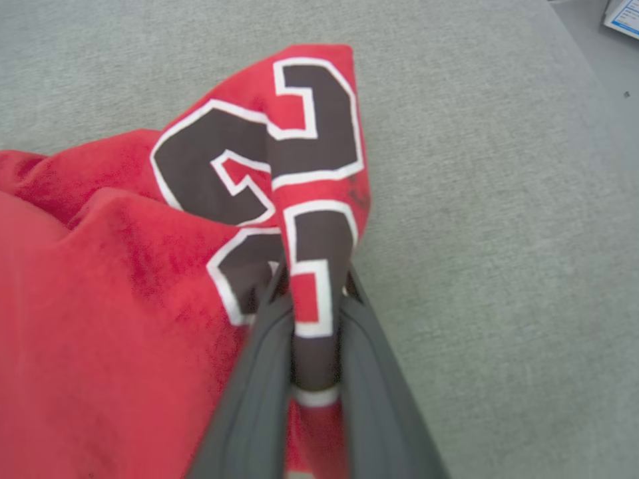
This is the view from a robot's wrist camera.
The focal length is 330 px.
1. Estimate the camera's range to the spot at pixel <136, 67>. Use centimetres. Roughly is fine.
Roughly 18 cm.
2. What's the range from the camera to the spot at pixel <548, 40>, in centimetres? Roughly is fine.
19 cm or so.
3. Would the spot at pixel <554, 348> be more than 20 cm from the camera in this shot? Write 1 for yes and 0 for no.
0
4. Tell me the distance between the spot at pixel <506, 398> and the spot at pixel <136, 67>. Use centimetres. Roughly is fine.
Looks like 25 cm.
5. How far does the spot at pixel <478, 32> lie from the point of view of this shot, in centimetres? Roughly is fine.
It's 19 cm away.
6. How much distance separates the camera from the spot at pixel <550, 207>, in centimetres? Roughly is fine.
16 cm from the camera.
